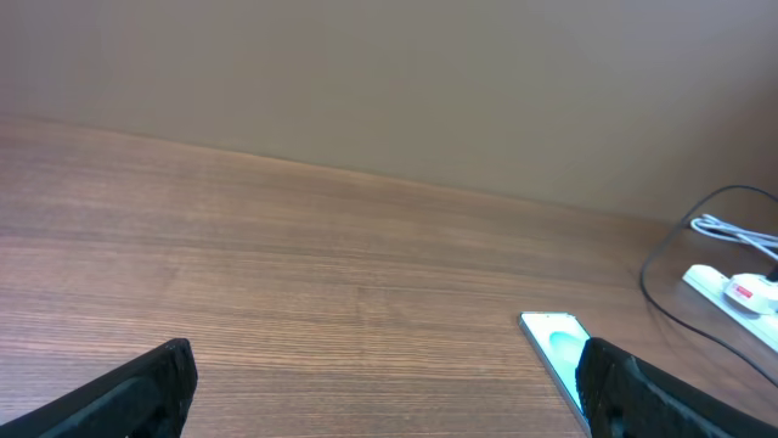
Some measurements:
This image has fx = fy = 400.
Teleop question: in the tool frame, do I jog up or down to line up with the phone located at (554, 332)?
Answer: down
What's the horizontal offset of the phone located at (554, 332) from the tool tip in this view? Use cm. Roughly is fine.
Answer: right: 16cm
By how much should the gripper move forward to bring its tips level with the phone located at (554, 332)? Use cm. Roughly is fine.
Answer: ~23cm
